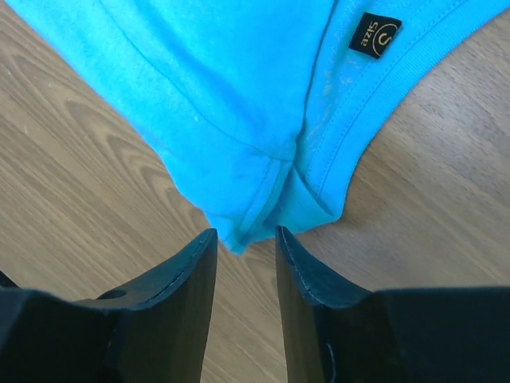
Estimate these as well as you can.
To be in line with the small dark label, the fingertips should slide 5 centimeters right.
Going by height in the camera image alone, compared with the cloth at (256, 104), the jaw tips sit lower.
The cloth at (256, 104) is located 6 centimeters from the end effector's fingertips.
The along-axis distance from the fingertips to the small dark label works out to 5 centimeters.
